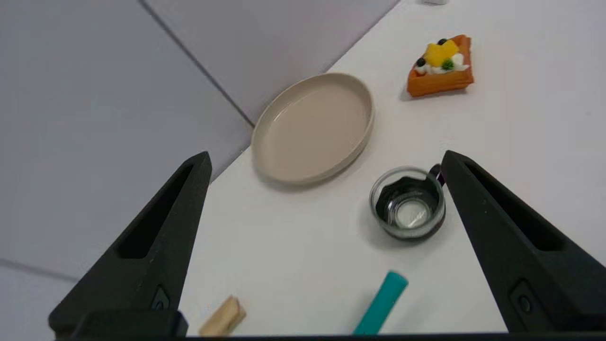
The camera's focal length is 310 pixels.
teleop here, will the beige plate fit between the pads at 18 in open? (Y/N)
Y
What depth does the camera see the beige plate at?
20.1 in
